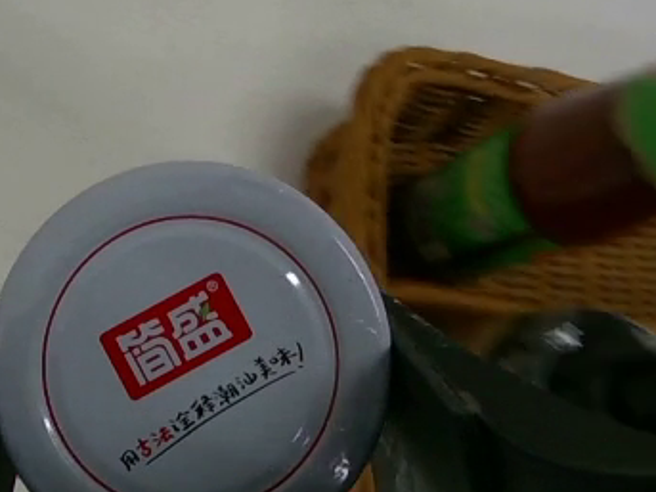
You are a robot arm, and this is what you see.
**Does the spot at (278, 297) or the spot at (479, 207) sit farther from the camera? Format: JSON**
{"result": "spot at (479, 207)"}

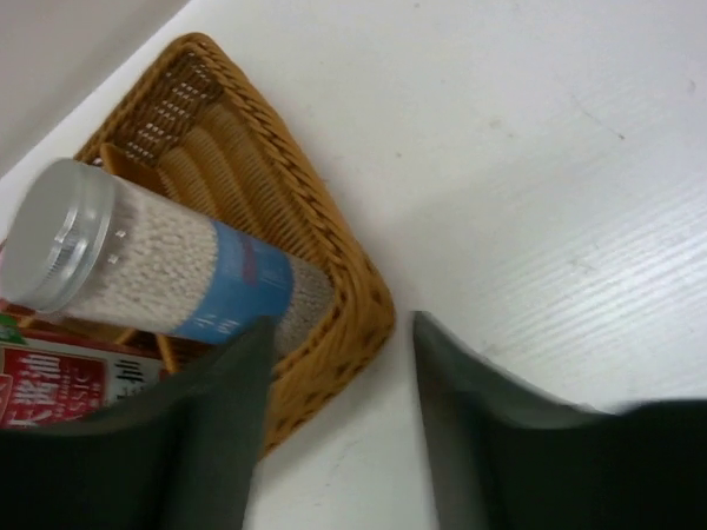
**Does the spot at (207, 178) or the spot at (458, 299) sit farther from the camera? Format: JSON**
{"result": "spot at (207, 178)"}

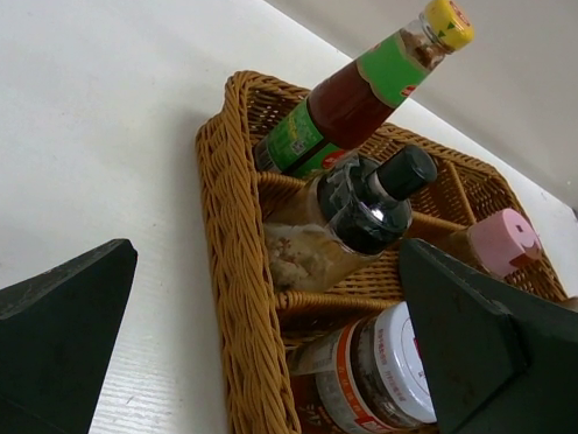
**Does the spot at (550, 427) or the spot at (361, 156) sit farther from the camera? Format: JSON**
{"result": "spot at (361, 156)"}

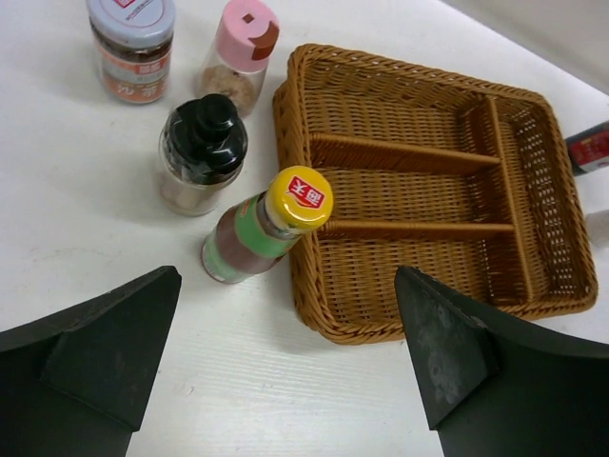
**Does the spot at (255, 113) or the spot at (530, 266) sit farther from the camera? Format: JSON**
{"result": "spot at (530, 266)"}

